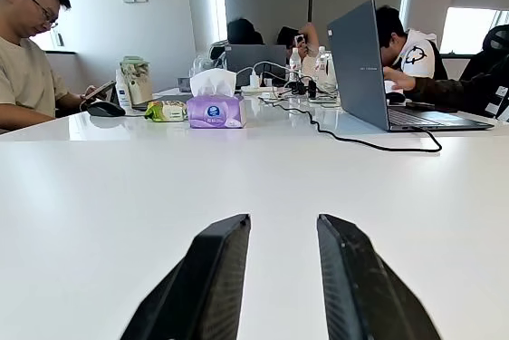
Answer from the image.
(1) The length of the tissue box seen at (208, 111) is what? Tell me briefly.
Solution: 120 millimetres or so.
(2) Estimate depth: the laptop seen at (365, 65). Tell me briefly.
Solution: About 610 millimetres.
